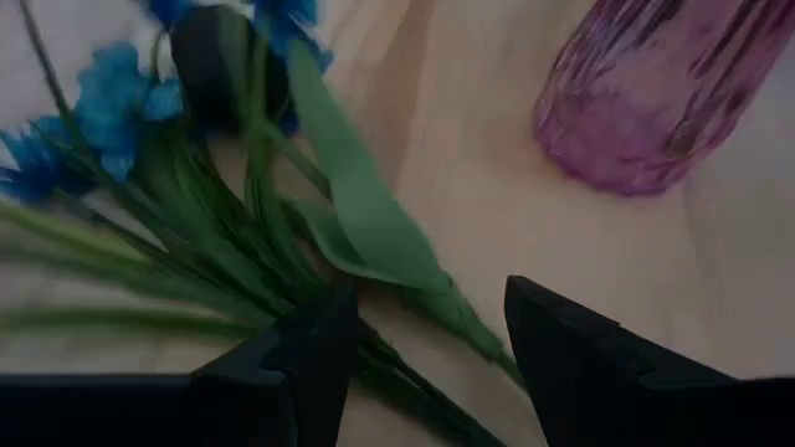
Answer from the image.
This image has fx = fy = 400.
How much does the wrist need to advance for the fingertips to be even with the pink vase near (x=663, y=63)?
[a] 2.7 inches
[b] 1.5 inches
[b]
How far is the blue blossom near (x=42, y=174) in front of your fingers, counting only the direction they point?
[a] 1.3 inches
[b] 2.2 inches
[a]
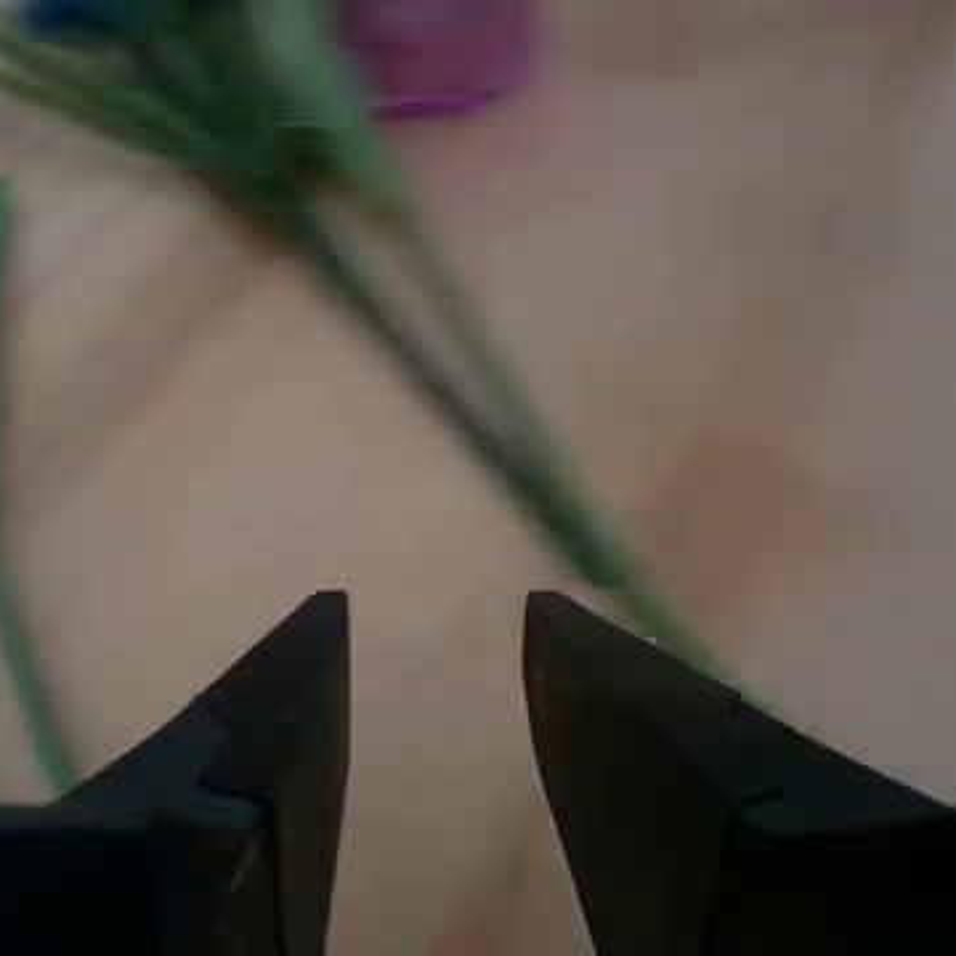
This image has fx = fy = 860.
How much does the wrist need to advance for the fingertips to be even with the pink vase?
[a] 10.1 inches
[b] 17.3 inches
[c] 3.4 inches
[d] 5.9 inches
[d]
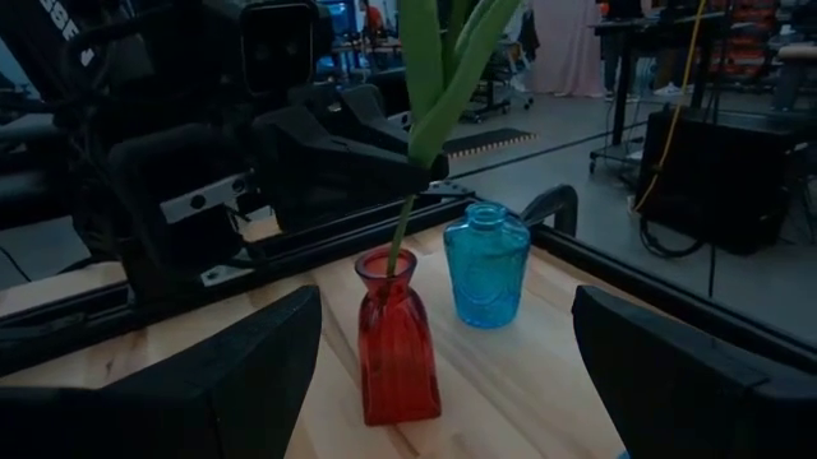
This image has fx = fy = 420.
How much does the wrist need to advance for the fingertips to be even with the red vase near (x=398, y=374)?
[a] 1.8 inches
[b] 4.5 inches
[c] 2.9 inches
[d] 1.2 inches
[b]
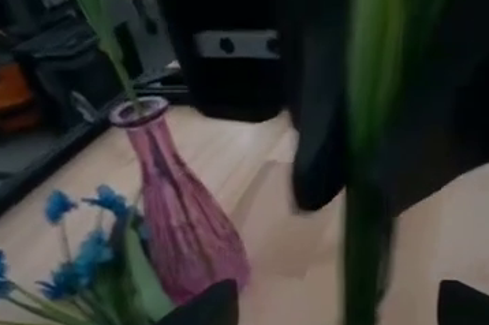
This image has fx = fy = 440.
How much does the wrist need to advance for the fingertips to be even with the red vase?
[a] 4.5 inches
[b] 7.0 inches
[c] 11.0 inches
[b]
